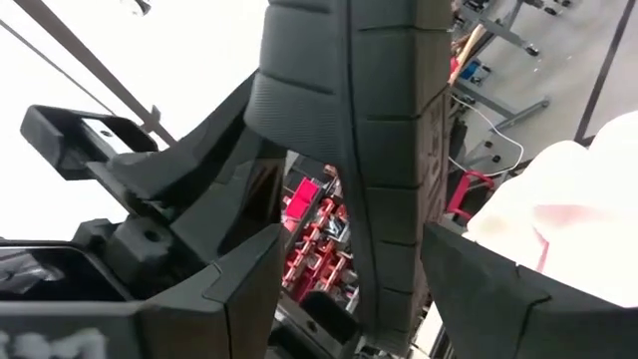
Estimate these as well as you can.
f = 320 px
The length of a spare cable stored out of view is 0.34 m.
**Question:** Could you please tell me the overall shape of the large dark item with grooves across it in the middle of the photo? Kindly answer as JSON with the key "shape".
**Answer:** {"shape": "long and gently curved"}

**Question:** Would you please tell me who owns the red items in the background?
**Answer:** Sorry, the photo can't show that.

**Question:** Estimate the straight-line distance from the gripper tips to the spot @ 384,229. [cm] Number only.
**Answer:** 1.9

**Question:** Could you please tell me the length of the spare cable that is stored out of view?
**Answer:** The spare cable is 0.34 m long.

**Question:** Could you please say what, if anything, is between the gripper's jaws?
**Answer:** A long black object with grooves

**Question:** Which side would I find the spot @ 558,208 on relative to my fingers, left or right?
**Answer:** right

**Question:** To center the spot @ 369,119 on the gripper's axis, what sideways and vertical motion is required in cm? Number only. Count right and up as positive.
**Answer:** [0.5, 3.8]

